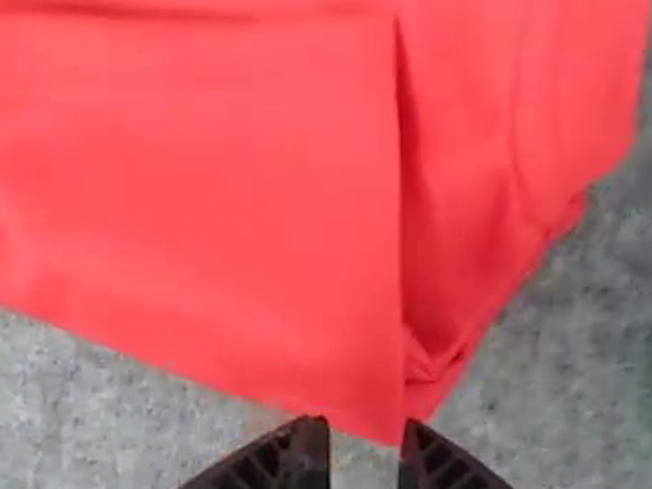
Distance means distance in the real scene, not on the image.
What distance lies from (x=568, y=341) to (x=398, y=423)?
0.192 ft

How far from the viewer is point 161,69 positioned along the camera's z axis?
0.162m

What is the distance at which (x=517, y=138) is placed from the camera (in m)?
0.159

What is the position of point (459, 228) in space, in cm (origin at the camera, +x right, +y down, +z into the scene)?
(2.7, -0.3, 16.4)

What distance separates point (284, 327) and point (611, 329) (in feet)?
0.287

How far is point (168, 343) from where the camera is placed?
0.535 ft

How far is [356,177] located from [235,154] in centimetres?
2.4

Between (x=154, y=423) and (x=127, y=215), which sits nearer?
(x=127, y=215)

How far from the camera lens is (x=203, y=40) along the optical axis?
0.163m

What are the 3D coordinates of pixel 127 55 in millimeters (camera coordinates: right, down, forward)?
(-37, -36, 162)

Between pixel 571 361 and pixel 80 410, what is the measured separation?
11.7cm

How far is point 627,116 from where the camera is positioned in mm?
157

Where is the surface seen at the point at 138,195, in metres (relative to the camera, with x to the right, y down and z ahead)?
(-0.035, -0.009, 0.158)

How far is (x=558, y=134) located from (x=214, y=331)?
0.077 metres

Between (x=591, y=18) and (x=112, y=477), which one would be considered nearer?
(x=591, y=18)

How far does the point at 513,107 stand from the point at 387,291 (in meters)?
0.044

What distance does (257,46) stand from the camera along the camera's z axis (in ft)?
0.532

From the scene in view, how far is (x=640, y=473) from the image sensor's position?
0.643 feet

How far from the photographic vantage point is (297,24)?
16.3 cm

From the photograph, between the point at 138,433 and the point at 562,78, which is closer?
the point at 562,78

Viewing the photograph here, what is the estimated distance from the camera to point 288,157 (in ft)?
0.519
